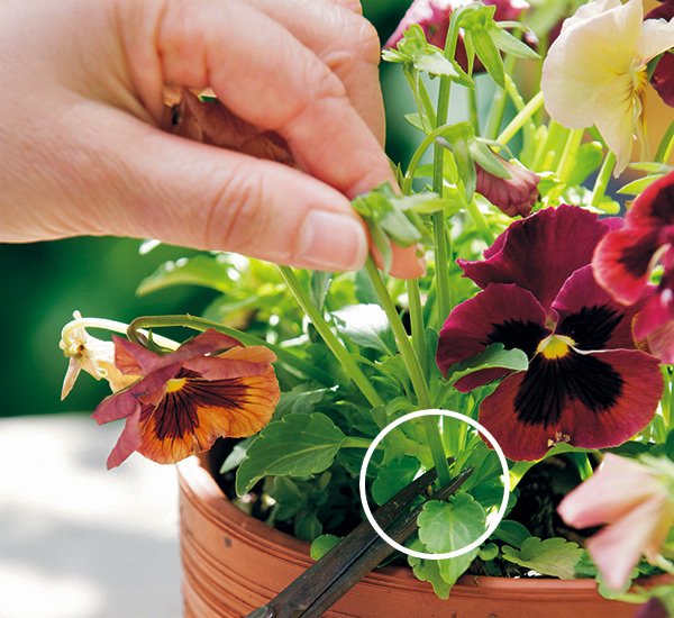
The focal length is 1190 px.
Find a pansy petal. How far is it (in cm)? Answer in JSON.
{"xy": [573, 401], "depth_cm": 30.0}
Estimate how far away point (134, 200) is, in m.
0.28
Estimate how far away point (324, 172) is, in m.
0.31
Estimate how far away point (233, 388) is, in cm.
32.0
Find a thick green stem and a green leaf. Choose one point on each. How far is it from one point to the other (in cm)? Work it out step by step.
Thick green stem: at (412, 371), depth ≈ 30.0 cm
Green leaf: at (290, 448), depth ≈ 32.4 cm
Difference in the image plane ≈ 3.9 cm
Depth difference = 32.4 - 30.0 = 2.4 cm
Straight-line distance = sqrt(difference in the image plane^2 + depth difference^2) = sqrt(3.9^2 + 2.4^2) = 4.6 cm
